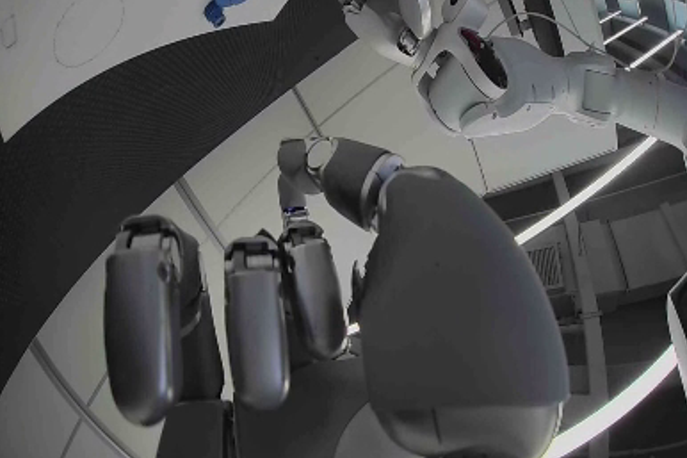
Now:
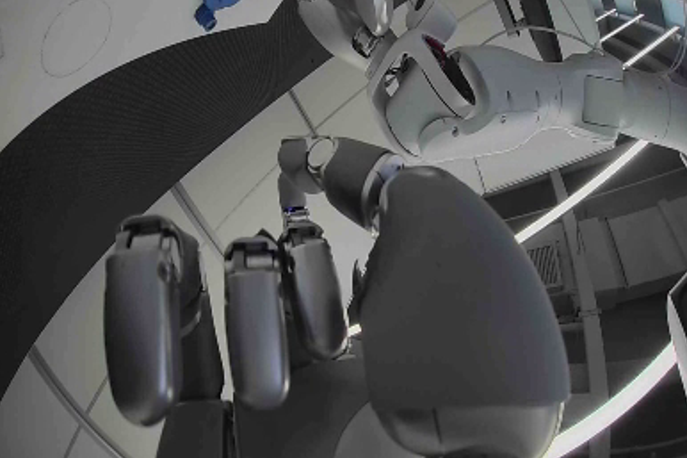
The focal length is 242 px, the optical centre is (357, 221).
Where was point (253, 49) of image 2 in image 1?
[259, 45]
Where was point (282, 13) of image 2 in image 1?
[286, 11]
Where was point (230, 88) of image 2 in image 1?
[236, 84]
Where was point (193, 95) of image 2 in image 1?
[199, 90]
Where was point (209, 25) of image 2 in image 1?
[217, 22]
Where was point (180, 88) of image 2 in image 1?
[188, 83]
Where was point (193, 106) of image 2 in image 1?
[199, 101]
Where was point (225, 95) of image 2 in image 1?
[230, 91]
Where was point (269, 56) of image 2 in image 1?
[275, 53]
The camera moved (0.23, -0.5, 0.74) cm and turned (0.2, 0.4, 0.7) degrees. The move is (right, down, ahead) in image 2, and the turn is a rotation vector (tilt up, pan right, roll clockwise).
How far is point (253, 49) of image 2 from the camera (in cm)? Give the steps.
Match in image 1: (259, 45)
Lens distortion: too large to triangulate
Depth by eye ≈ 40.2 cm
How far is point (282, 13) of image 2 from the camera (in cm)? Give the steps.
Match in image 1: (286, 11)
Lens distortion: too large to triangulate
Depth by eye ≈ 36.1 cm
